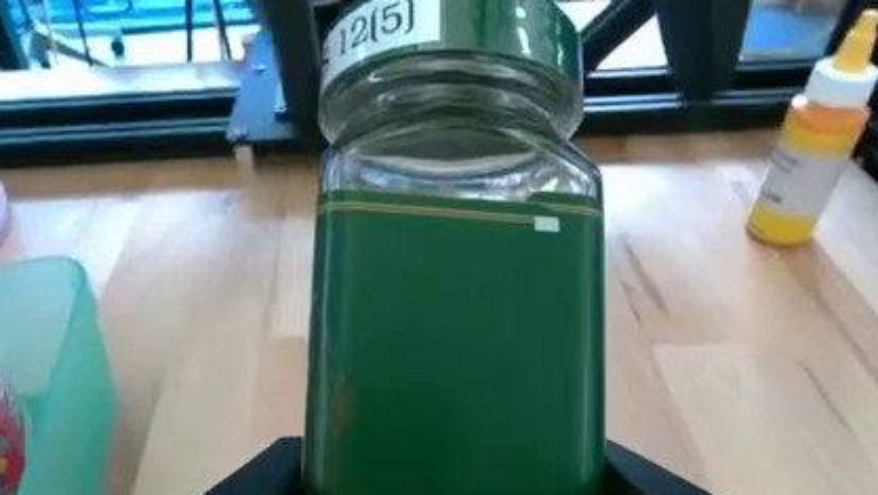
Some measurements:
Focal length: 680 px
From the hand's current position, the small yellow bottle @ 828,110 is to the right.
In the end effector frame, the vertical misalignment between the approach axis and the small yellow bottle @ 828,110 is 53 millimeters up.
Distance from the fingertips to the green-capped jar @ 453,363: 27 millimeters.
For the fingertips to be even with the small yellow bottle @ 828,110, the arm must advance 254 millimeters.
